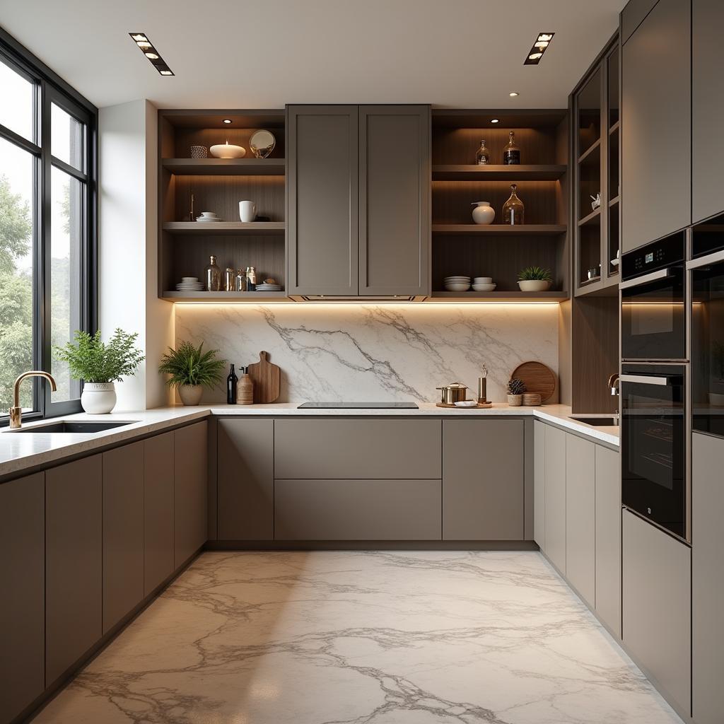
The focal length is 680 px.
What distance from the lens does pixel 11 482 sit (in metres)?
1.88

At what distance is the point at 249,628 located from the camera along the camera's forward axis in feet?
9.18

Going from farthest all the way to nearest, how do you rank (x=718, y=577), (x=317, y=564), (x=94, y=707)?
(x=317, y=564), (x=94, y=707), (x=718, y=577)

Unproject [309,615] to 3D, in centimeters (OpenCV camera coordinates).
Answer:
(-23, 110, 294)

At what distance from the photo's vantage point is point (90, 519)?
7.82ft

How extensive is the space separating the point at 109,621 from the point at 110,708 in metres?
0.47

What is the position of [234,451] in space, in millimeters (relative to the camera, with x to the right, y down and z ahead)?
(-738, 517, 3914)

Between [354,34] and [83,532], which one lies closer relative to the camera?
[83,532]

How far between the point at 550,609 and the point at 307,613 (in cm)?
109

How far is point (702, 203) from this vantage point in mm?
1937

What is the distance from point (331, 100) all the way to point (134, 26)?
126 cm

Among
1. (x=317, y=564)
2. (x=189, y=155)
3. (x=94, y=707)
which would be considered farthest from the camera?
(x=189, y=155)

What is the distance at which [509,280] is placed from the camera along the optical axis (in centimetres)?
444

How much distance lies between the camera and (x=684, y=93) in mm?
2107

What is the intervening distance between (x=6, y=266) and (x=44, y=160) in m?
0.67

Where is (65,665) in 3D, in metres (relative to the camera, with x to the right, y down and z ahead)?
(-0.96, 0.99, 2.20)

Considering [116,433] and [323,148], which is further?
[323,148]

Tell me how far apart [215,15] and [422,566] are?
2.89 metres

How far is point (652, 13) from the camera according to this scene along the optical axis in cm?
242

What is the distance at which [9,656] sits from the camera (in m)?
1.84

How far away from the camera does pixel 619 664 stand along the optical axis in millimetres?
2486

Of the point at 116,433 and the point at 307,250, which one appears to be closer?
the point at 116,433

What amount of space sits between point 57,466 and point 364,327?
8.59ft
